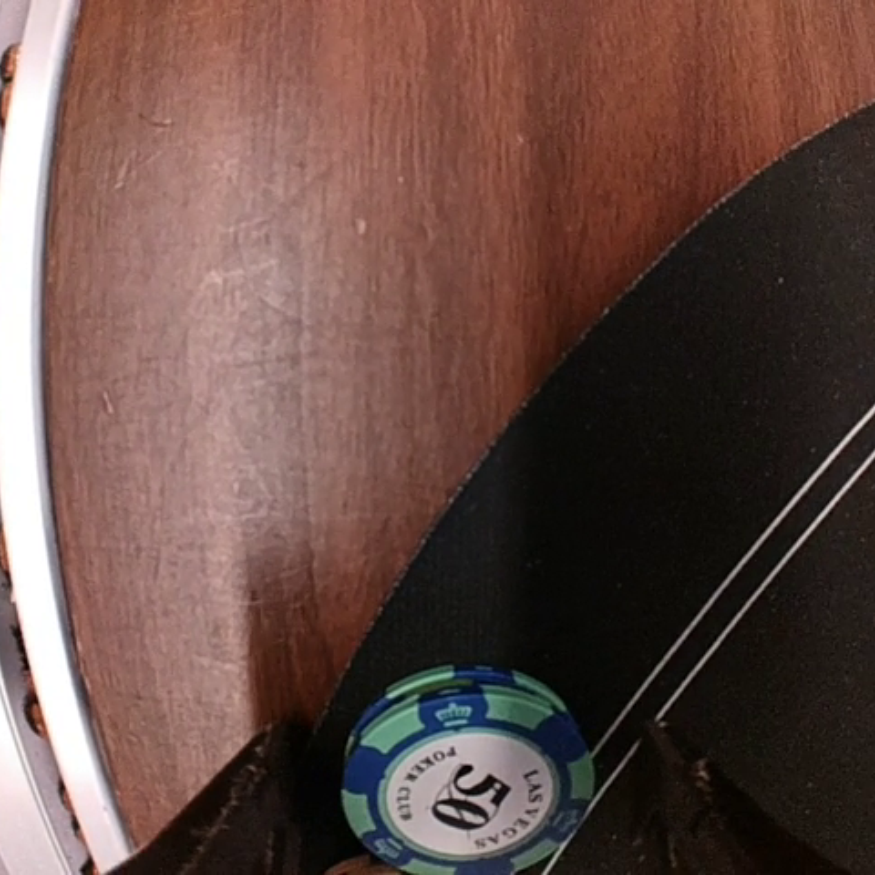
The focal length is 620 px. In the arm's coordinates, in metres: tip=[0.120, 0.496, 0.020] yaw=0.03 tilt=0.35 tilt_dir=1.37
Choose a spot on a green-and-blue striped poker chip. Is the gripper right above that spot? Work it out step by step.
Green-and-blue striped poker chip: pixel (469, 773)
Going straight down, the gripper lands at: (469, 764)
Offset right in the image ≈ -0.001 m
Offset up in the image ≈ 0.005 m
Image right, in the arm's axes = (cos(yaw), sin(yaw)) = (cos(0.03), sin(0.03)) = (1.000, 0.030)
Image up, in the arm's axes = (-sin(yaw), cos(yaw)) = (-0.030, 1.000)
Move = offset right × image right + offset up × image up = -0.001 × (1.000, 0.030) + 0.005 × (-0.030, 1.000) = (-0.001, 0.005) m
Target = tip + move = (0.120, 0.496) + (-0.001, 0.005) = (0.119, 0.501) m
Distance to move = √((-0.001)² + 0.005²) = 0.005 m
Lined up (within 0.02 m)? 0.005 < 0.02, so yes
